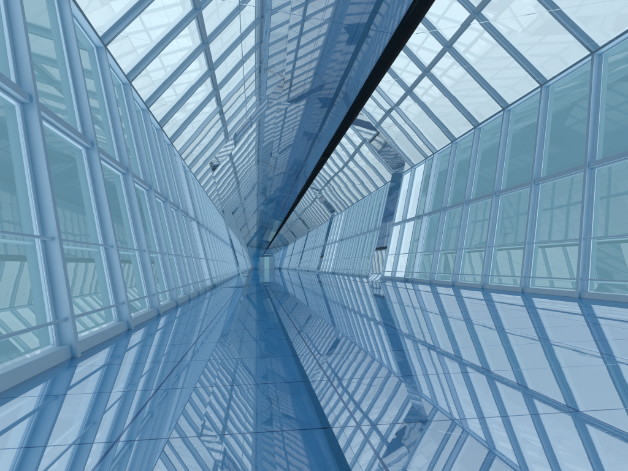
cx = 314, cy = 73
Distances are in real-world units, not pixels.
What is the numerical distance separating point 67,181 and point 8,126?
8.10m

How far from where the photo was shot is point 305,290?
14.0 metres

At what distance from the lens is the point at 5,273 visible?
78.8 ft

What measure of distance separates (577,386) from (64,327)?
384 cm

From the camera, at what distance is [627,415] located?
2.26 meters

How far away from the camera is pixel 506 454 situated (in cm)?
186

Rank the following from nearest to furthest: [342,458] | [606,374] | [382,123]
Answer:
[342,458] → [606,374] → [382,123]

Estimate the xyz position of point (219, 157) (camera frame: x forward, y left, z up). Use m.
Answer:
(17.79, 3.23, -2.89)

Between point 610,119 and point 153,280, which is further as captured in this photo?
point 610,119

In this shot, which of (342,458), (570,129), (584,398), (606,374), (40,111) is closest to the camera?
(342,458)

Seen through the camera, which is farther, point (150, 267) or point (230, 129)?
point (230, 129)

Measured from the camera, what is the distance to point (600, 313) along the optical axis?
6304 mm

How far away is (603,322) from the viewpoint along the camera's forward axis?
5.43 m

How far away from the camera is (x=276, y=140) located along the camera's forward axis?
45.9ft

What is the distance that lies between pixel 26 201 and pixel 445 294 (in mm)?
22177

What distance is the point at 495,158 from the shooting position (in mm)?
36041

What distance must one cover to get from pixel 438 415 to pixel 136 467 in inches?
51.4

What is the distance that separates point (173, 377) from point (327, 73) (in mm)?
5938

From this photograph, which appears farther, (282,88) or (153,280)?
(282,88)

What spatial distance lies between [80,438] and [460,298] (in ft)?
27.8

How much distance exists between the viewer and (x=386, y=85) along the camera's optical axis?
363 inches

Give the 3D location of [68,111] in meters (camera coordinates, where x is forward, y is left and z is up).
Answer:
(28.00, 13.25, -2.06)

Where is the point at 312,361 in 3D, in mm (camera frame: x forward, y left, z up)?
(3741, 11, -2074)
